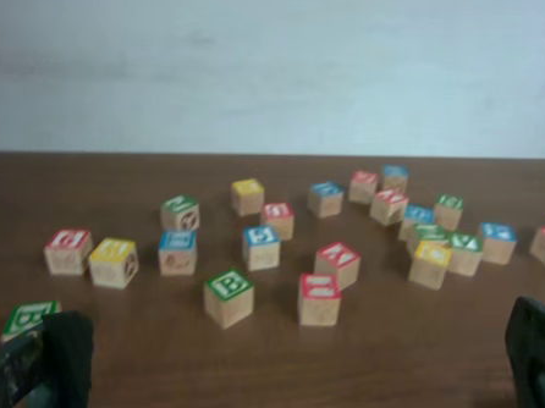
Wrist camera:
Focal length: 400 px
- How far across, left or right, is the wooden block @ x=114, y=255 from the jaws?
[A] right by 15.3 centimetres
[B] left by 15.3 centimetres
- [B] left by 15.3 centimetres
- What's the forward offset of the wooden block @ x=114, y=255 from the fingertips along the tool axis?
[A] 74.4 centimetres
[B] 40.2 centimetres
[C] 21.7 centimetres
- [C] 21.7 centimetres
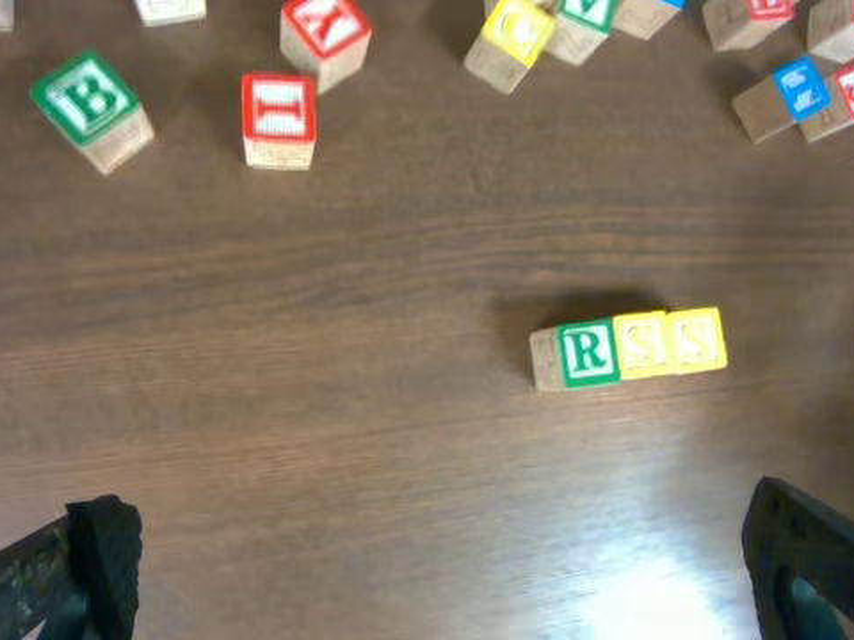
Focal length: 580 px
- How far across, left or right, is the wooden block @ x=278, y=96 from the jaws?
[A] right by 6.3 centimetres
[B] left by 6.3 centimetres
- [B] left by 6.3 centimetres
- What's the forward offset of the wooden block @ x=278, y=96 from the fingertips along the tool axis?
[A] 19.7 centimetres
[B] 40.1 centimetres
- [A] 19.7 centimetres
